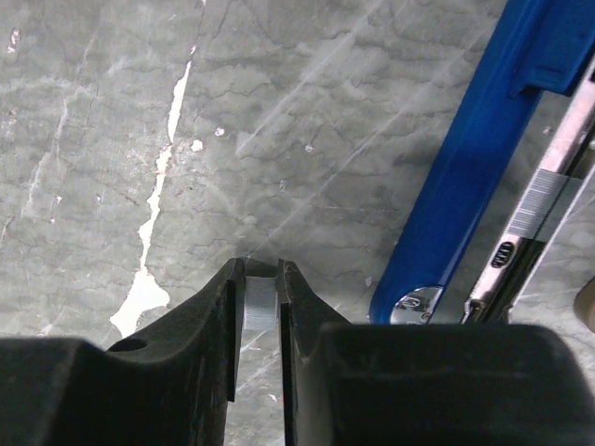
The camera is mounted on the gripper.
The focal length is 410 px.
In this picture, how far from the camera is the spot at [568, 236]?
6.1 in
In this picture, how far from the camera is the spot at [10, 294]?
6.0 in
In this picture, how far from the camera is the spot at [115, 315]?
6.3 in
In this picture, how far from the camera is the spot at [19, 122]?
4.8 in
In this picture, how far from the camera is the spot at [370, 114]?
5.1 in
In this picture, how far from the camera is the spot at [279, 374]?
7.1 in
